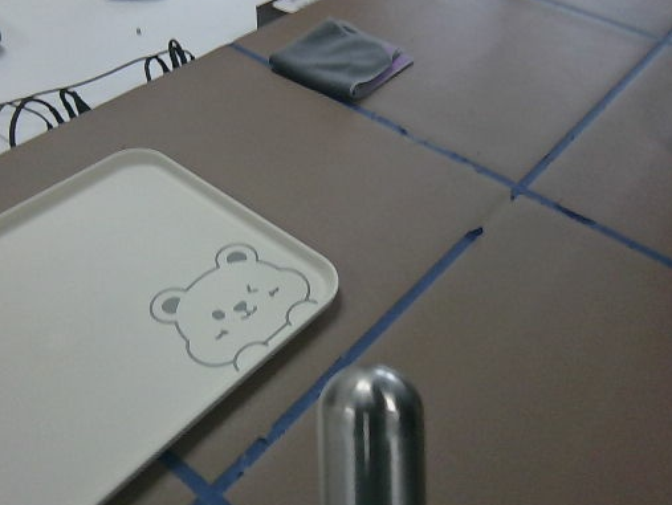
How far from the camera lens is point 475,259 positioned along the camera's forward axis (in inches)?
17.38

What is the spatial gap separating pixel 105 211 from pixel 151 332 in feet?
0.39

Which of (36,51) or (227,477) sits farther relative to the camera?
(36,51)

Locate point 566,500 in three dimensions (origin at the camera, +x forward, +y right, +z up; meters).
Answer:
(0.348, 0.131, -0.141)

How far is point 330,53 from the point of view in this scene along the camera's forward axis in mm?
596

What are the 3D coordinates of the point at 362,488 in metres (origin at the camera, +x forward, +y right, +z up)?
(0.111, 0.005, -0.043)

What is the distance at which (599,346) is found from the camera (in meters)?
0.41

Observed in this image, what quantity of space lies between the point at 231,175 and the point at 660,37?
1.577 ft

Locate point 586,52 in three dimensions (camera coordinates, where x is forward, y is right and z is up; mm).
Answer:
(619, 249, 199)

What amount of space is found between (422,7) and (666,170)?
308mm

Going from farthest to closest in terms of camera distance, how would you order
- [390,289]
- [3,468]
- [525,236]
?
[525,236]
[390,289]
[3,468]

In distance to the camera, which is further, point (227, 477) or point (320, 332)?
point (320, 332)

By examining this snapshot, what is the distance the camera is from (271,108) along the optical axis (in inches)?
21.30

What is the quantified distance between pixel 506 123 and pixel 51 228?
14.80 inches

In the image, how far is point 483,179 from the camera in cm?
48.9

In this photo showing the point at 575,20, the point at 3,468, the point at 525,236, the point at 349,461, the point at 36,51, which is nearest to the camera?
the point at 349,461

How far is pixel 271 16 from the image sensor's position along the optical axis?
77.0 centimetres

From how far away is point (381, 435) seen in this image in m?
0.11

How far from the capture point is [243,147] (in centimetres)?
50.8

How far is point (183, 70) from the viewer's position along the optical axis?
578 mm

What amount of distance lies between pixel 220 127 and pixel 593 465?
1.238ft

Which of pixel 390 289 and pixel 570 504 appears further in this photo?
pixel 390 289

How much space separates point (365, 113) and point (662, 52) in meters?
0.33
